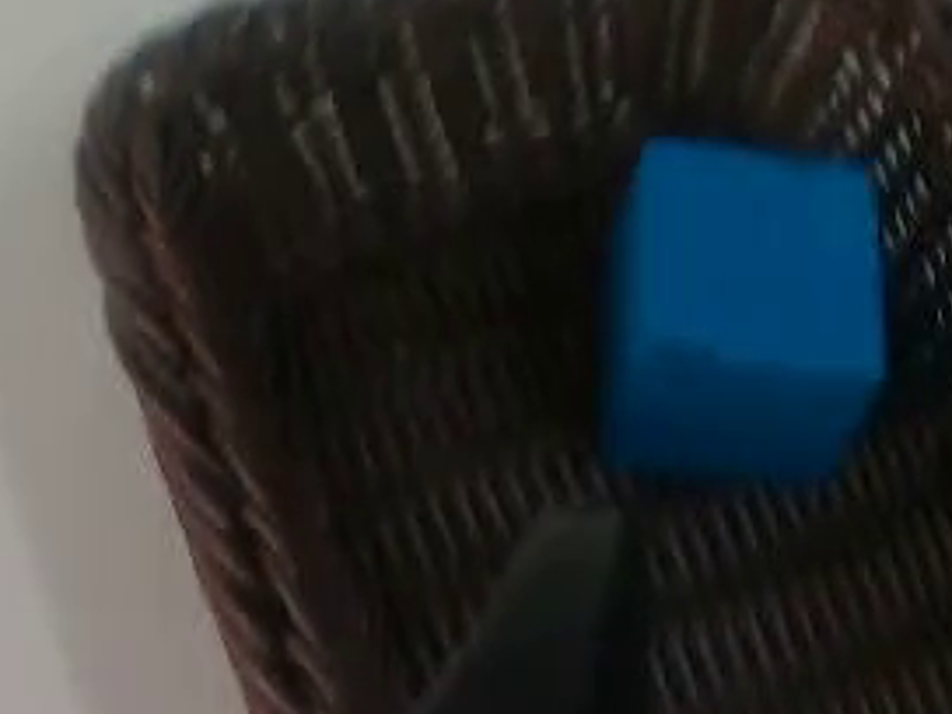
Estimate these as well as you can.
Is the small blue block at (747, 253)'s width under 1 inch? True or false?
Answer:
false
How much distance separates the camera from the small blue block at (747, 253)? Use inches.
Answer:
16.8 inches
